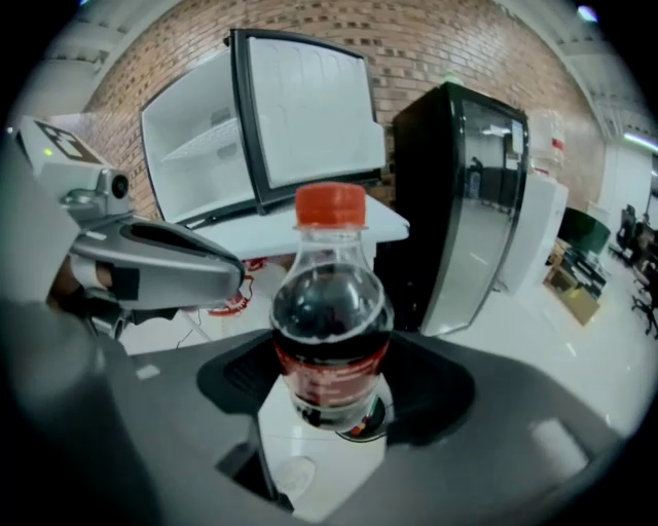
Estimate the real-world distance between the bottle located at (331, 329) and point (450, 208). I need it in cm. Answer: 47.1 cm.
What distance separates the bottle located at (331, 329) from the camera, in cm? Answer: 5.4 cm.
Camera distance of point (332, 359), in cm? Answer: 5.4 cm.
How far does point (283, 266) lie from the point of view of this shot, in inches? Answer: 33.1 in.
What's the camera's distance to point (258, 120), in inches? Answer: 9.3 in.
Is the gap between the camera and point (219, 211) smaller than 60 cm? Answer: Yep.
